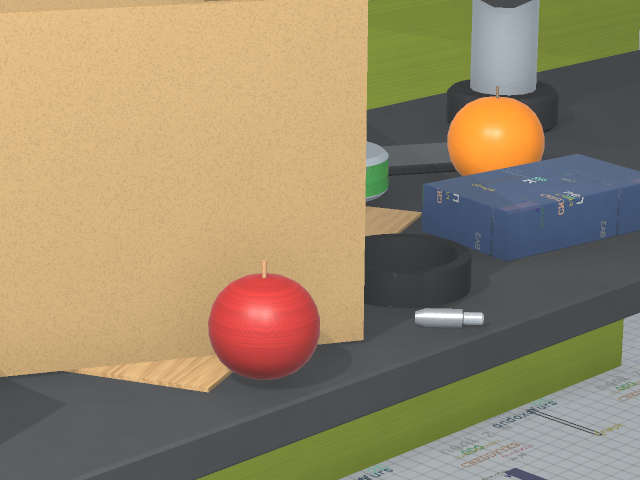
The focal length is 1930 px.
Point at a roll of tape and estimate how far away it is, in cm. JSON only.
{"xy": [417, 282], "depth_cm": 128.1}
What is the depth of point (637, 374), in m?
2.890
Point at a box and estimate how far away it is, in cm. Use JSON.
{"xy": [534, 206], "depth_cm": 139.9}
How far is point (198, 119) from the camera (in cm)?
115.1
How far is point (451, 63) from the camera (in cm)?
249.8
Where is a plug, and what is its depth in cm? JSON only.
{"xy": [447, 318], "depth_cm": 125.0}
